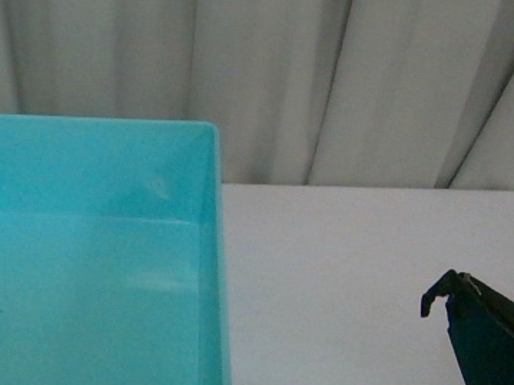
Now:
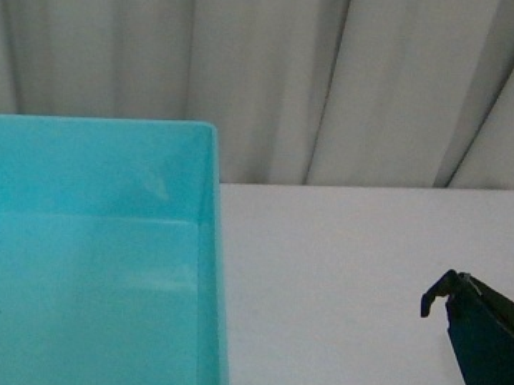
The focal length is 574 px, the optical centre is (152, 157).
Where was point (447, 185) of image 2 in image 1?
[448, 186]
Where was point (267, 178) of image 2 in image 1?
[269, 178]
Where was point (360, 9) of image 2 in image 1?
[362, 10]
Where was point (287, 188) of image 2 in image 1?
[288, 188]
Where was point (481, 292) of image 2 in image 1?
on the gripper
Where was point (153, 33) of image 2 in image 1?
[155, 33]
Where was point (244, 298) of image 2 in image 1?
[245, 298]
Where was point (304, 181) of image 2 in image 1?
[306, 181]
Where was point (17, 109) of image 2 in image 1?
[19, 109]
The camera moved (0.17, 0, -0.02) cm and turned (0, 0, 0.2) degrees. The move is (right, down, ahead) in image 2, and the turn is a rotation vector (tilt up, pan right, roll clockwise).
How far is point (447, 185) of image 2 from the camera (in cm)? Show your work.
In image 1: (448, 186)
Lens distortion: small
Corrected for the turn = (448, 186) rotated by (0, 0, -0.2) degrees = (448, 185)
Parallax in x = 448 - 447 = 1 px, too small to triangulate
Estimated depth: about 59.0 cm
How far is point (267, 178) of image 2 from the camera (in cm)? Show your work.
In image 1: (269, 178)
Lens distortion: small
Corrected for the turn = (269, 178) rotated by (0, 0, -0.2) degrees = (269, 178)
Parallax in x = 269 - 267 = 2 px, too small to triangulate
Estimated depth: about 58.7 cm
